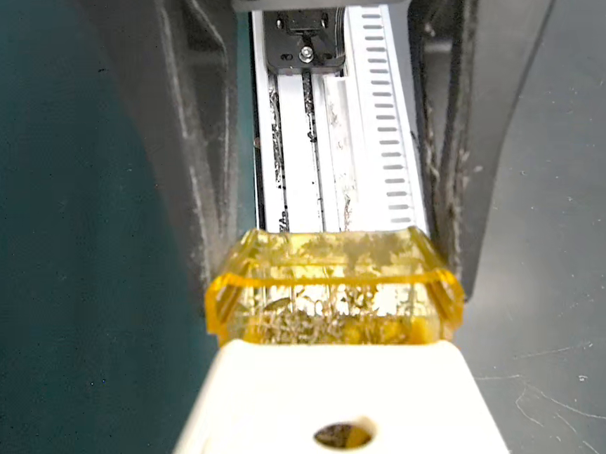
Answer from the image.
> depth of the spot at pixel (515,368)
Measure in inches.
14.1 in
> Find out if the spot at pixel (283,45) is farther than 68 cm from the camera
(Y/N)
N
